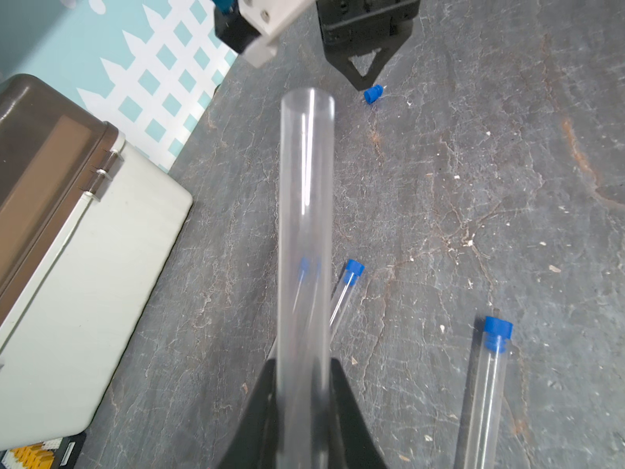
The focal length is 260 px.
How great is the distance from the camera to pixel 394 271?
0.24 m

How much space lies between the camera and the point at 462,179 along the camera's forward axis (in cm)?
25.2

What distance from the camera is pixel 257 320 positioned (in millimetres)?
277

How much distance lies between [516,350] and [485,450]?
0.06 m

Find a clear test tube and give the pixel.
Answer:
(306, 228)

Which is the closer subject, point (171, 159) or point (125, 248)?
point (125, 248)

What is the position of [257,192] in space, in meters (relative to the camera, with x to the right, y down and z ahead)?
(-0.077, -0.055, 0.357)

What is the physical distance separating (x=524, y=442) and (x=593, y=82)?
0.28 meters

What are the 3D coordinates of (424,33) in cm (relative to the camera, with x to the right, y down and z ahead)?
(14.9, -25.3, 35.2)

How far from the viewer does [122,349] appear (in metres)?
0.33

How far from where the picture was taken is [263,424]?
6.1 centimetres

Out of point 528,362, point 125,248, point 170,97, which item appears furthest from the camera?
point 170,97

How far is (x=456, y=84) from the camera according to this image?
0.30 metres

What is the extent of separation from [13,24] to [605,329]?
672 mm

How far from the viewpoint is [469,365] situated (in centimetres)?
19.6

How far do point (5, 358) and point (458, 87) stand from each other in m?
0.52

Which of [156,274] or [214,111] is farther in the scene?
[214,111]

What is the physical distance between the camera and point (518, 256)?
21.1cm
